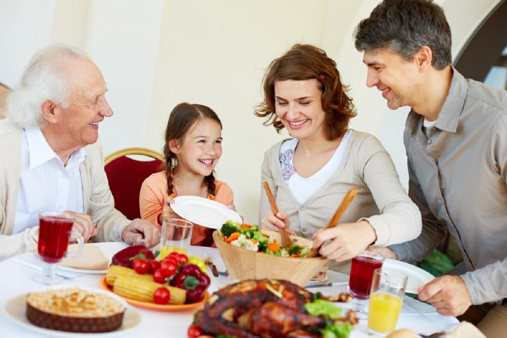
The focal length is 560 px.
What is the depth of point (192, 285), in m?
1.360
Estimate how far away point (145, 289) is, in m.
1.347
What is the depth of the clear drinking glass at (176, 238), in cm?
161.8
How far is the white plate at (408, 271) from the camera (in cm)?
180.4
